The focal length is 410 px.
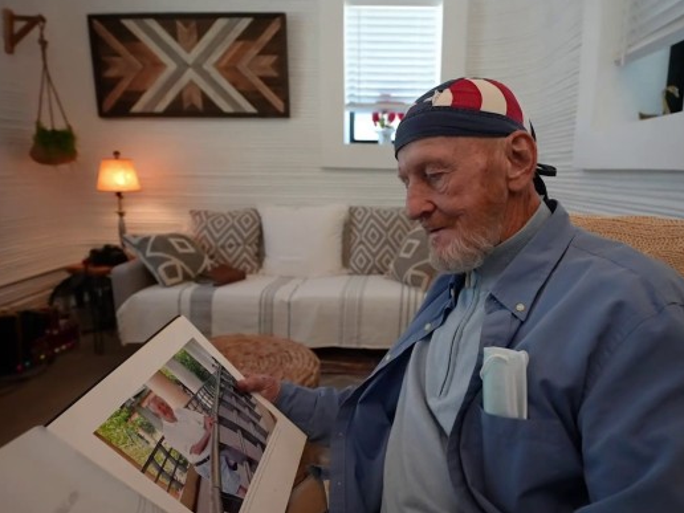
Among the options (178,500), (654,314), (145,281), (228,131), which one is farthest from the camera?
(228,131)

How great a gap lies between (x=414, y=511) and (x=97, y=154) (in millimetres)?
3424

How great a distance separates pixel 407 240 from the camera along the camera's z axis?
257 centimetres

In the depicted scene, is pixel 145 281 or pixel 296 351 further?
pixel 145 281

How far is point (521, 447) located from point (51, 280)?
3.37 metres

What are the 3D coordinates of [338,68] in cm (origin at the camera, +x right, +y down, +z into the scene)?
(0, -131, 289)

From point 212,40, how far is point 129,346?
82.6 inches

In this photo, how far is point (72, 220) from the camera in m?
3.32

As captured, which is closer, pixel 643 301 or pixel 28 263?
pixel 643 301

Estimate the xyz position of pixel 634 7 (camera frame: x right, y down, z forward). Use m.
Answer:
(1.20, -1.02, 1.56)

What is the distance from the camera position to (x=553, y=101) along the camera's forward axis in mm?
2286

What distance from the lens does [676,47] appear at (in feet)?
4.51

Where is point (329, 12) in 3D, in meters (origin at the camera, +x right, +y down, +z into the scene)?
(-0.07, -1.64, 2.82)

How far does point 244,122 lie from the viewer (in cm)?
312

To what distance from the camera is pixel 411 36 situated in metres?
2.83

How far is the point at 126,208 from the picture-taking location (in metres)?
3.35

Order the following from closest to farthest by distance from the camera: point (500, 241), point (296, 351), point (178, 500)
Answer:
1. point (178, 500)
2. point (500, 241)
3. point (296, 351)

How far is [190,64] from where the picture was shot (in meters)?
3.03

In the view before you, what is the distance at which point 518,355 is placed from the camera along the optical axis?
57 cm

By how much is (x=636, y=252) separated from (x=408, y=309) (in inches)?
68.4

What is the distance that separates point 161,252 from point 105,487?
2.27 metres

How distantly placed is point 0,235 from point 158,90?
132 cm

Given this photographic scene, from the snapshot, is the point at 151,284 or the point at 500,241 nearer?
the point at 500,241
